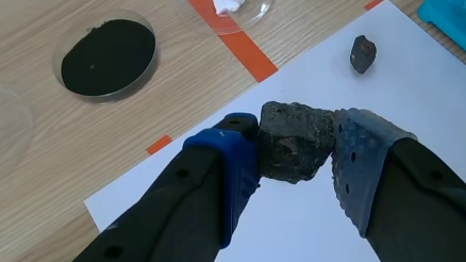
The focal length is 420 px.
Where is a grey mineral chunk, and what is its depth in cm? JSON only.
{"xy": [296, 140], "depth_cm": 12.7}
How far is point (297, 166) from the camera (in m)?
0.131
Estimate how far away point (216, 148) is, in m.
0.111
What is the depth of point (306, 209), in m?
0.285
